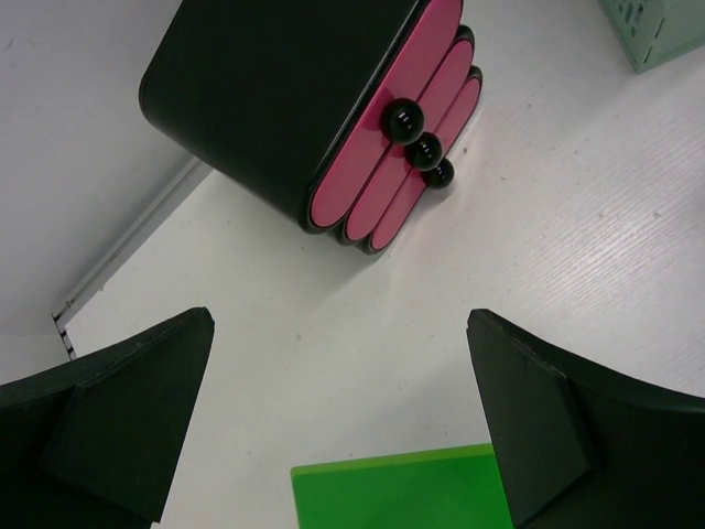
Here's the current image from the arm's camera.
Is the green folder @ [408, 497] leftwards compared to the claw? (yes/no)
no
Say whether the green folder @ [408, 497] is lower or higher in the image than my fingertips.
lower
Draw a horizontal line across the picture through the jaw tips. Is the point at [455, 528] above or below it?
below
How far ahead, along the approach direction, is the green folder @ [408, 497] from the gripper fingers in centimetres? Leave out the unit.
0.8
